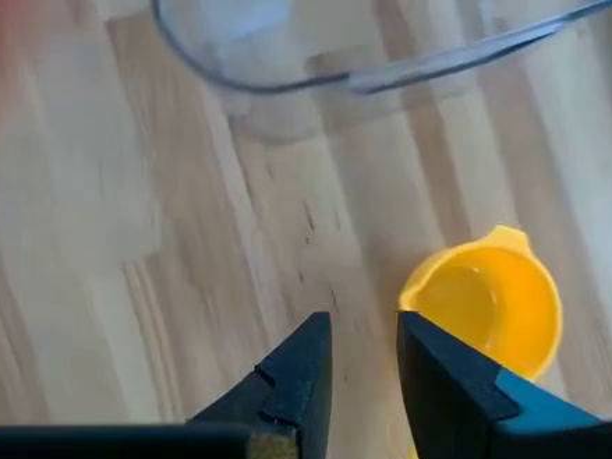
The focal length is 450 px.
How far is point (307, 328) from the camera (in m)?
0.09
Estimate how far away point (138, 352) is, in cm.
22.6
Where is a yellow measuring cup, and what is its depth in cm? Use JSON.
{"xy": [480, 288], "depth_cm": 23.8}
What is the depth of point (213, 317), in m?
0.23
